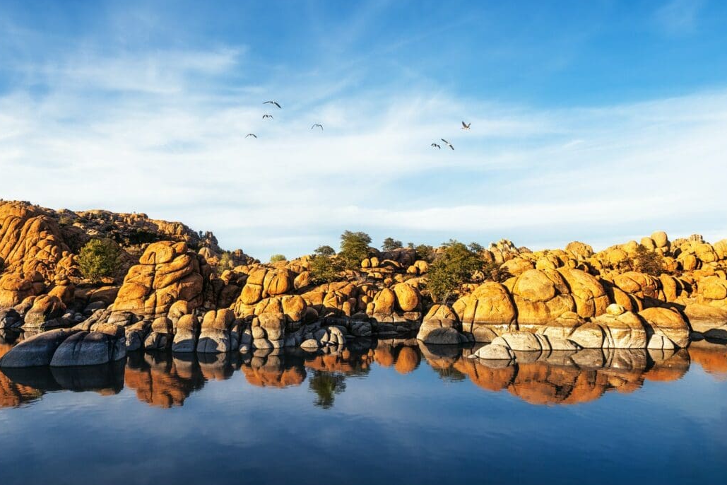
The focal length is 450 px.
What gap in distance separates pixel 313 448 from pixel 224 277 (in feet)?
187

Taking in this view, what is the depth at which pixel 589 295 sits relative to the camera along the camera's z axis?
56.7 m

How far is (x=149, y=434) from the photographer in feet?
81.5

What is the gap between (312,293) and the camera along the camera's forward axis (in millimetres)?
69993

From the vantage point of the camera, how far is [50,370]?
4069 cm

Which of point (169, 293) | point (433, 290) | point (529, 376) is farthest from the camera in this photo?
point (433, 290)

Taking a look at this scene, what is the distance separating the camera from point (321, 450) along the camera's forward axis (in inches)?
895

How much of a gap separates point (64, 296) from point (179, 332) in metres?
29.5

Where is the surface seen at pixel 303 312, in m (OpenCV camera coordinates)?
(-8.15, 9.58, 60.71)

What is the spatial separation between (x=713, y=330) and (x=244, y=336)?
5952 cm

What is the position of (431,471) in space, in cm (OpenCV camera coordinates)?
(305, 1036, 2012)

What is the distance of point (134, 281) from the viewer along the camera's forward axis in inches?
2414

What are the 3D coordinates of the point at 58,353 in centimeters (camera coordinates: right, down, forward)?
(-2890, 1066, 4250)

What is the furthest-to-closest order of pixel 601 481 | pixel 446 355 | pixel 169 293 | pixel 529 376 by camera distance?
pixel 169 293, pixel 446 355, pixel 529 376, pixel 601 481

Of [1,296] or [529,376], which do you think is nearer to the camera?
[529,376]

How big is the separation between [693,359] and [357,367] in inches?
1337

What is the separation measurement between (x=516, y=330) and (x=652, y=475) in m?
37.9

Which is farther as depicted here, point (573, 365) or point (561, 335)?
point (561, 335)

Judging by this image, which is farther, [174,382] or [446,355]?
[446,355]

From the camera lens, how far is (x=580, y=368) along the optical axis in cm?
4150

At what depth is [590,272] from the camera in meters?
78.4

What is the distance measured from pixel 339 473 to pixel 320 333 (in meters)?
37.2

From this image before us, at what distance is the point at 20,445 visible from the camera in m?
23.1
